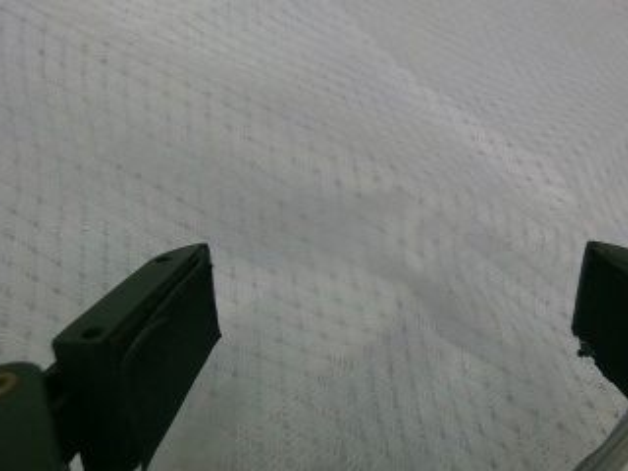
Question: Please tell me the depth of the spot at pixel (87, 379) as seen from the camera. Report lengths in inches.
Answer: The spot at pixel (87, 379) sits about 2.6 in away.

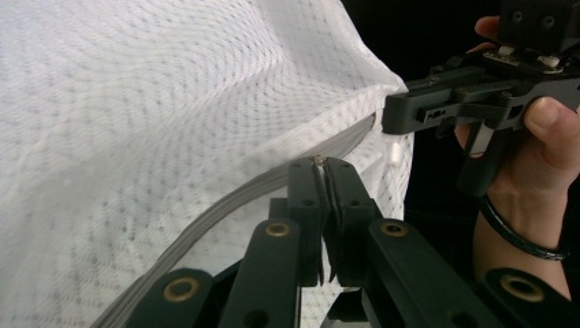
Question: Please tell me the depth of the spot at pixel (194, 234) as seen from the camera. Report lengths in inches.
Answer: The spot at pixel (194, 234) sits about 4.0 in away.

